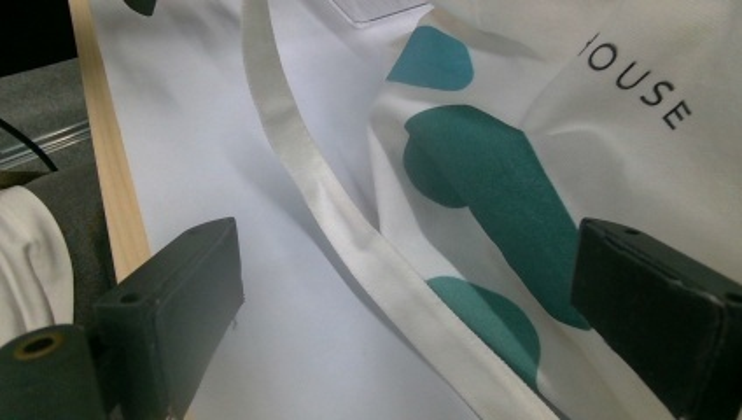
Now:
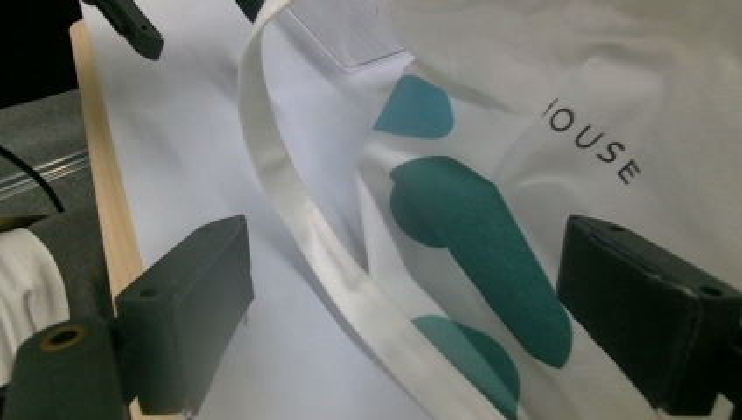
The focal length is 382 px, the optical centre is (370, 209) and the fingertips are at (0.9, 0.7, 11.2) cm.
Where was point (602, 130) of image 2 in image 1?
[649, 67]
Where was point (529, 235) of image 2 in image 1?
[559, 186]
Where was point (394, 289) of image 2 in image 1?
[407, 248]
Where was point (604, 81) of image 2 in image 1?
[657, 8]
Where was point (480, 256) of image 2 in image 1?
[504, 210]
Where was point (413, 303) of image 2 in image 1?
[427, 263]
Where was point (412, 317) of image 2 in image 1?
[426, 277]
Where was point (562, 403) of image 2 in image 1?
[585, 367]
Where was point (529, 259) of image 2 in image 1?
[559, 212]
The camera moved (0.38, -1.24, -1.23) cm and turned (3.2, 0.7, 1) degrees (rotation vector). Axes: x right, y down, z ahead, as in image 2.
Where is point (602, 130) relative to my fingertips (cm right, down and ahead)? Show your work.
In image 1: (649, 67)
Lens distortion: small
Corrected for the turn = (649, 67) rotated by (-3.2, -0.7, -1) degrees = (634, 87)
Parallax in y = 87 − 130 = -43 px
Pixels from centre = 87 − 209 = -122 px
Depth = (focal length × move down − pixels from centre × move ahead) ÷ parallax = (382 × (-1.24) − (-122) × (-1.23)) ÷ (-43) = (-473.68 − 150.06) ÷ (-43) = -623.74 ÷ (-43) = 14.5 cm
Right of the camera = (x − centre x) × depth ÷ focal length = (602 − 370) × 14.5 ÷ 382 = 8.8 cm
Down from the camera = (y − centre y) × depth ÷ focal length = (130 − 209) × 14.5 ÷ 382 = -3.0 cm
Offset = (right, down, depth) − fingertips = (8.8, -3.0, 14.5) − (0.9, 0.7, 11.2) = (7.9, -3.7, 3.3) cm
Between the fingers? no
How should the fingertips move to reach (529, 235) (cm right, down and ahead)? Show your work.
In image 1: (559, 186)
Lens distortion: small
Corrected for the turn = (559, 186) rotated by (-3.2, -0.7, -1) degrees = (553, 204)
Parallax in y = 204 − 235 = -31 px
Pixels from centre = 204 − 209 = -5 px
Depth = (focal length × move down − pixels from centre × move ahead) ÷ parallax = (382 × (-1.24) − (-5) × (-1.23)) ÷ (-31) = (-473.68 − 6.15) ÷ (-31) = -479.83 ÷ (-31) = 15.5 cm
Right of the camera = (x − centre x) × depth ÷ focal length = (529 − 370) × 15.5 ÷ 382 = 6.5 cm
Down from the camera = (y − centre y) × depth ÷ focal length = (235 − 209) × 15.5 ÷ 382 = 1.1 cm
Offset = (right, down, depth) − fingertips = (6.5, 1.1, 15.5) − (0.9, 0.7, 11.2) = (5.6, 0.4, 4.3) cm
Between the fingers? no
